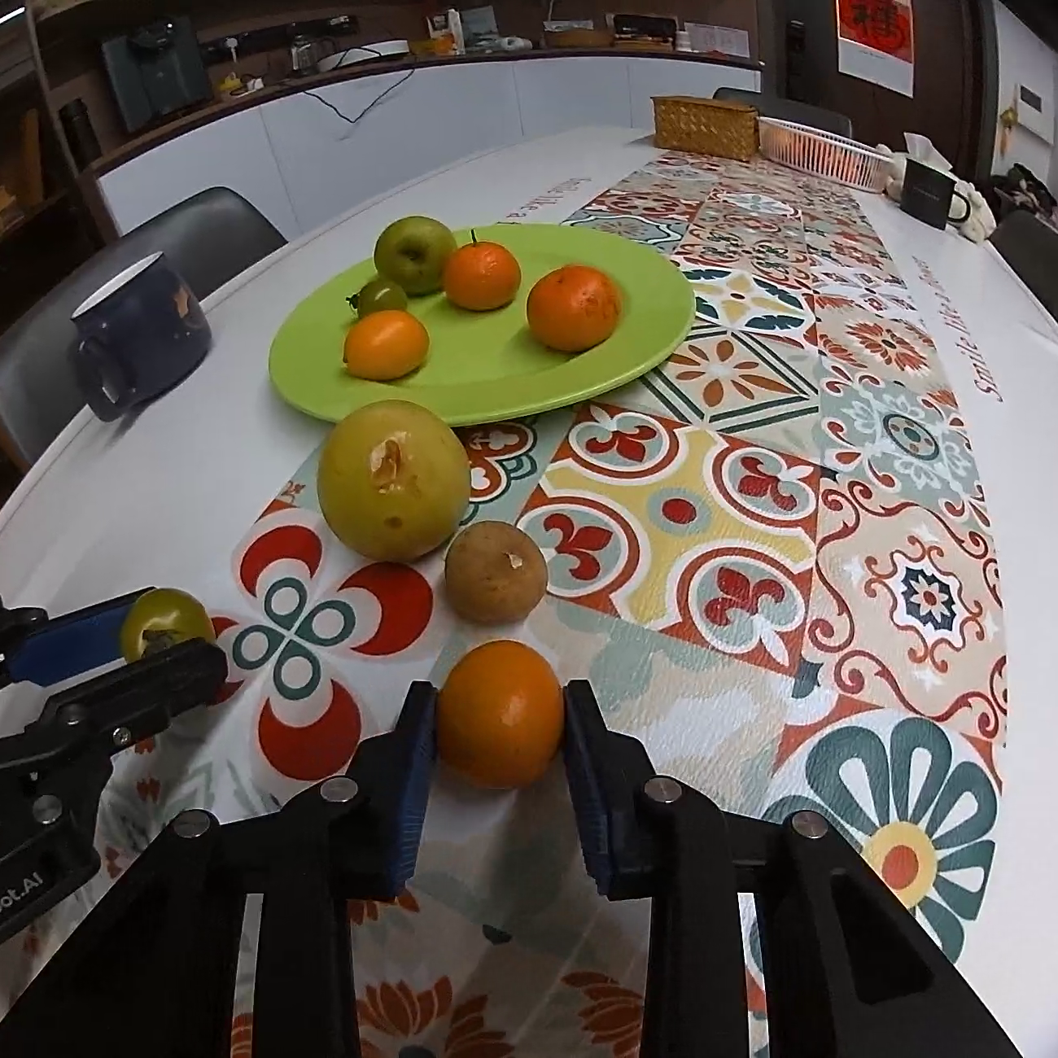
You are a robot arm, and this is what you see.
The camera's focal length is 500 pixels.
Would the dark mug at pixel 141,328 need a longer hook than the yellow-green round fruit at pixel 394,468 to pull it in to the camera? Yes.
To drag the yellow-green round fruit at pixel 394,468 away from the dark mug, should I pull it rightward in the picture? Yes.
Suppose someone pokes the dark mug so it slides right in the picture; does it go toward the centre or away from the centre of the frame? Toward the centre.
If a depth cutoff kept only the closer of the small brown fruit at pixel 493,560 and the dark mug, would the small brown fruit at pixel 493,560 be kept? Yes.
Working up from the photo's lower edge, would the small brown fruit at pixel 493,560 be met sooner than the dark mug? Yes.
